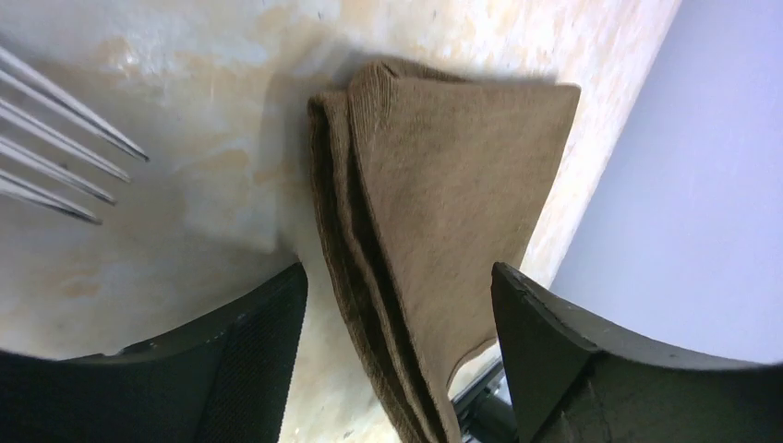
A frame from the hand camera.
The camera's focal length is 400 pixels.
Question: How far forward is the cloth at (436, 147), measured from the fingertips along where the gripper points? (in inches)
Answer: 2.4 in.

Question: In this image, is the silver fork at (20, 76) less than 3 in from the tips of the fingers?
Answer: No.

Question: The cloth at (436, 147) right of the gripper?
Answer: Yes.

